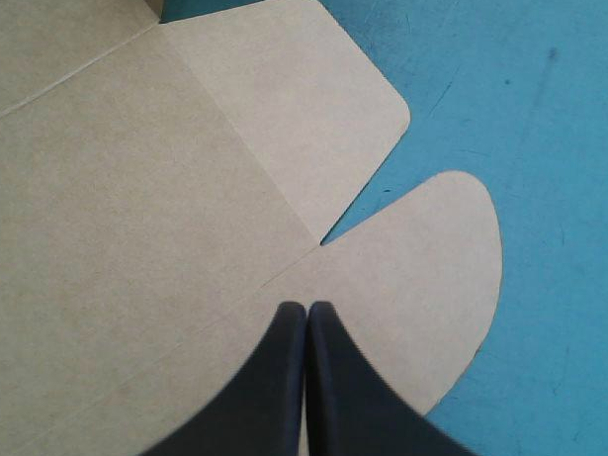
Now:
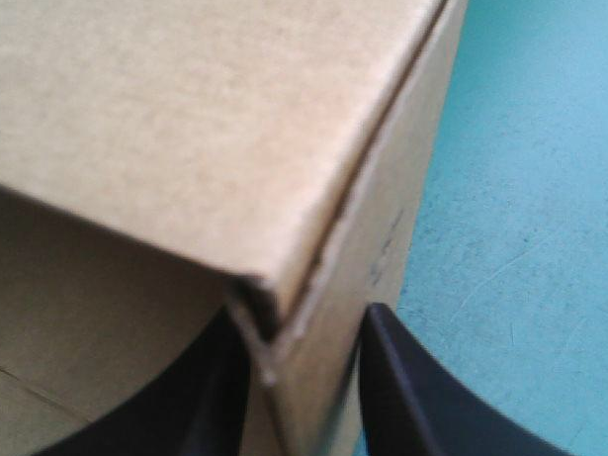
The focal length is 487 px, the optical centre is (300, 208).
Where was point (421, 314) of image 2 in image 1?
[343, 21]
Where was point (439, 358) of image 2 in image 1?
[360, 47]
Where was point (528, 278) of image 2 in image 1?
out of view
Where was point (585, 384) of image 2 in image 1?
[459, 41]
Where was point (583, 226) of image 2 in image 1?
out of view
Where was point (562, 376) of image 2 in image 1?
[443, 40]
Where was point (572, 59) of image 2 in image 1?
out of view
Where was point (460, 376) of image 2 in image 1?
[376, 55]
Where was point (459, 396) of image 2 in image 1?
on the gripper
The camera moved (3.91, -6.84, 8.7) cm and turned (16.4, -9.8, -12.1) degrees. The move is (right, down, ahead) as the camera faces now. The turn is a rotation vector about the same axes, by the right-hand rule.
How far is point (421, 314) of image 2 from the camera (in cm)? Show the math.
Match in image 1: (343, 21)
Lens distortion: small
Corrected for the turn = (343, 21) rotated by (-16.4, 9.8, 12.1) degrees = (447, 186)
Disparity in y = 186 - 314 = -128 px
Pixels from centre = 186 - 208 = -22 px
Depth = (focal length * move down - pixels from centre * move ahead) / disparity = (487 * (-6.84) - (-22) * 8.7) / (-128) = (-3331.08 - (-191.4)) / (-128) = -3139.68 / (-128) = 24.5 cm
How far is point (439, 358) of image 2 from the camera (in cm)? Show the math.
Match in image 1: (360, 47)
Lens distortion: small
Corrected for the turn = (360, 47) rotated by (-16.4, 9.8, 12.1) degrees = (460, 212)
Disparity in y = 212 - 358 = -146 px
Pixels from centre = 212 - 208 = 4 px
Depth = (focal length * move down - pixels from centre * move ahead) / disparity = (487 * (-6.84) - 4 * 8.7) / (-146) = (-3331.08 - 34.8) / (-146) = -3365.88 / (-146) = 23.1 cm
